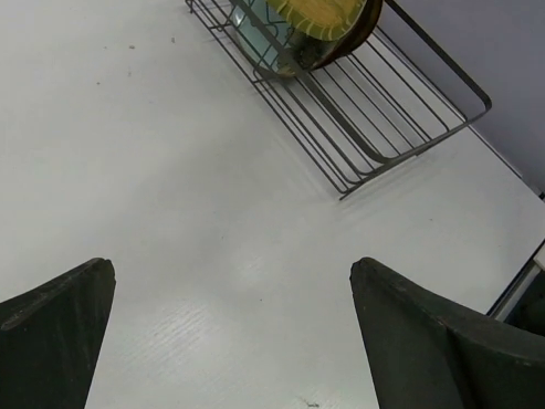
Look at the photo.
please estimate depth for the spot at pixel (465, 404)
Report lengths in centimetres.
Approx. 7.5 cm

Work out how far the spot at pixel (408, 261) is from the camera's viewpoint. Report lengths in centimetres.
Approx. 53.6 cm

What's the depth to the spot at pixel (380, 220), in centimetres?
Approx. 55.5 cm

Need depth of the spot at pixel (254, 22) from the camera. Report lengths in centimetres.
Approx. 54.1 cm

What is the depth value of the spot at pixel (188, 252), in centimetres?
Approx. 43.8 cm

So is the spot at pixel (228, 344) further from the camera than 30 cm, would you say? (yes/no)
Yes

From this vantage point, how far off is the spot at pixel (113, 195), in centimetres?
Approx. 44.1 cm

